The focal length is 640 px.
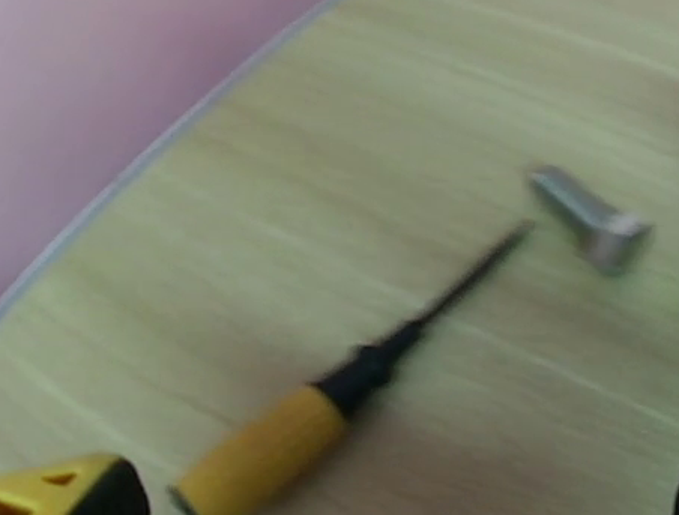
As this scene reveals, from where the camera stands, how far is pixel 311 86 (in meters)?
0.29

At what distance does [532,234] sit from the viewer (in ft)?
0.77

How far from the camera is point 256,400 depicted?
20.4 cm

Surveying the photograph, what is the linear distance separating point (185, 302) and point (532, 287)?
126mm

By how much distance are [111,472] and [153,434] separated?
0.12 meters

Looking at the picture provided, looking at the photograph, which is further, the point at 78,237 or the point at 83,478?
the point at 78,237

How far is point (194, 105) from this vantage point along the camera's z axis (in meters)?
0.36

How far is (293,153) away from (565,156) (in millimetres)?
117

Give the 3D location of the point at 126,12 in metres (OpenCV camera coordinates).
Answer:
(-0.109, -0.118, 0.285)

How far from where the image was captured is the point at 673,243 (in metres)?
0.23

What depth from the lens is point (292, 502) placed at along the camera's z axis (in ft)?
0.60

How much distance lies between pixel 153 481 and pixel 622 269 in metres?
0.18

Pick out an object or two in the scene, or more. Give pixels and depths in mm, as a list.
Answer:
- bolt [592, 218]: 218 mm
- screwdriver [319, 404]: 182 mm

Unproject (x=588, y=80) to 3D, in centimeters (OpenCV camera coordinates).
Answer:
(12.2, -8.6, 28.7)

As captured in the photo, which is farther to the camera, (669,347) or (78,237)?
(78,237)

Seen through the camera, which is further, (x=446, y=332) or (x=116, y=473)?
(x=446, y=332)

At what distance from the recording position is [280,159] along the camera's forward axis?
0.27 metres

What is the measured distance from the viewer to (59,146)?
0.28m
